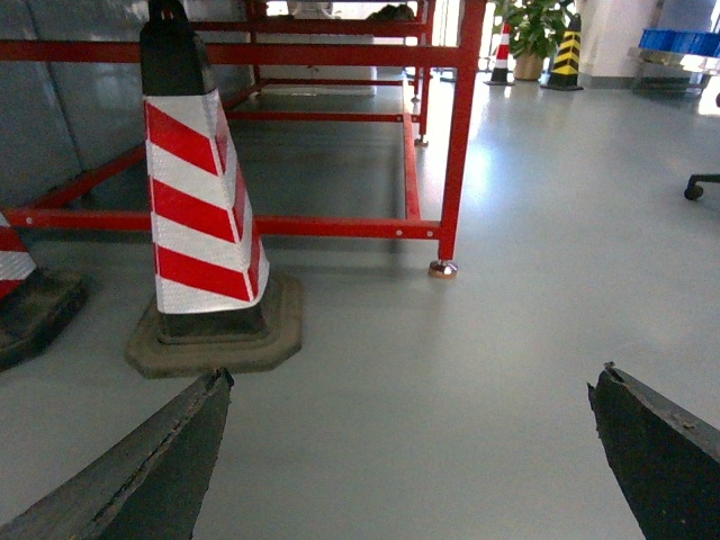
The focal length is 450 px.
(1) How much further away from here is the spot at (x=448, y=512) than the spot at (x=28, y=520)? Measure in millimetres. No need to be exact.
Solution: 612 mm farther.
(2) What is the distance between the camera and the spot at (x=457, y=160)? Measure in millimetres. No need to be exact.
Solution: The spot at (x=457, y=160) sits about 1072 mm away.
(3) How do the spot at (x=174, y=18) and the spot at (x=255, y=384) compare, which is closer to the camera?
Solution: Going with the spot at (x=174, y=18).
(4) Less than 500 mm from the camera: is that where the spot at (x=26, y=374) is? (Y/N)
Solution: N
